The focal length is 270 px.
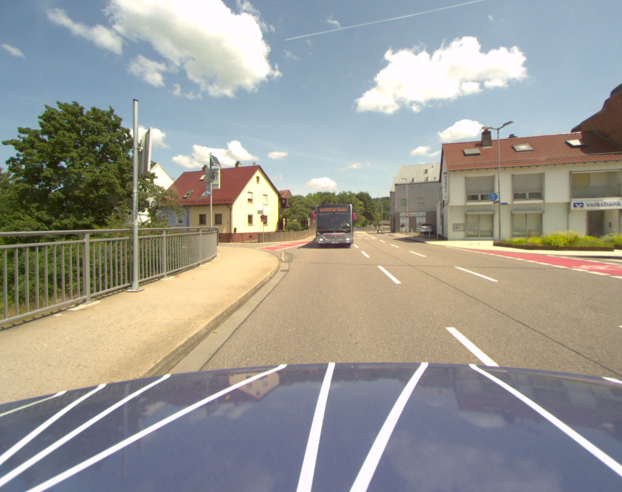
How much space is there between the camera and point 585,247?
41.6 ft

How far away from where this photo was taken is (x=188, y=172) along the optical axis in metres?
38.9

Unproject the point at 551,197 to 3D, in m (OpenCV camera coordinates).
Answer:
(18.67, -3.73, 19.66)

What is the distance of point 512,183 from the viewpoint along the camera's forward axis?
20503 mm

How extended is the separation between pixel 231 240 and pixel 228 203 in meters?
3.99

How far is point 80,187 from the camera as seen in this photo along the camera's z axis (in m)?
19.8

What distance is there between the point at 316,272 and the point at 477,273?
5244mm

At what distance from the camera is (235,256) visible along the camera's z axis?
13.9m

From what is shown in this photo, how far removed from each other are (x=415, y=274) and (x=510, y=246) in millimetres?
11263

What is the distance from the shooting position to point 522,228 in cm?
2128

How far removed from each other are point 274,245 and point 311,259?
37.3ft

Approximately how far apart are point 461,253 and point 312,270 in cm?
917

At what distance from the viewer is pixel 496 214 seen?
2116 centimetres

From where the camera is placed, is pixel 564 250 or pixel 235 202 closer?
pixel 564 250

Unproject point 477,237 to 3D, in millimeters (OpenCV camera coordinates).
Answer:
(14090, -709, 22152)

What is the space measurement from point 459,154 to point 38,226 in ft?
107

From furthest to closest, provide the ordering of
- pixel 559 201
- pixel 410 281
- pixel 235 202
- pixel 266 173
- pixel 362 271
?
pixel 266 173 → pixel 235 202 → pixel 559 201 → pixel 362 271 → pixel 410 281

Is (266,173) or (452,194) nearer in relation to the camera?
(452,194)

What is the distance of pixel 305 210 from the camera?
116 feet

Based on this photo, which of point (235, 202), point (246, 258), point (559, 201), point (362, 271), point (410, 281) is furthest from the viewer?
point (235, 202)

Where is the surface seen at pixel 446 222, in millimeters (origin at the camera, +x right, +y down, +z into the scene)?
(12769, -2148, 24708)

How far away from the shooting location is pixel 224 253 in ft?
49.5

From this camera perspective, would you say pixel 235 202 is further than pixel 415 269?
Yes
